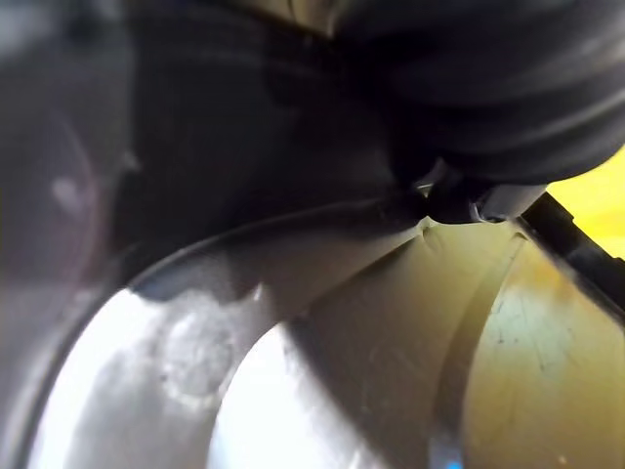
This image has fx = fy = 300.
> From the surface at [146, 265], how far is the surface at [45, 269] (inches)? Use a full sentence.
Taking depth into account, the surface at [146, 265] and the surface at [45, 269] are 1.0 inches apart.
> Say the depth of the surface at [329, 193]. Use inches. Use a full sentence.
The range from the camera to the surface at [329, 193] is 3.9 inches.
> Estimate the camera's range to the surface at [340, 429]. Use inches. Use a full sentence.
From the viewpoint of this photo, the surface at [340, 429] is 3.2 inches away.
